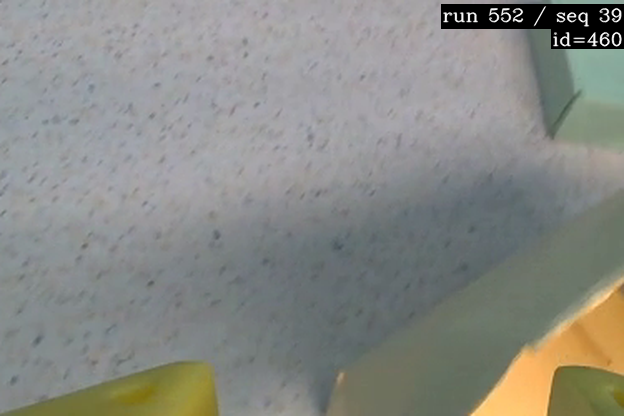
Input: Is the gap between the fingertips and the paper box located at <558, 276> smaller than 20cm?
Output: yes
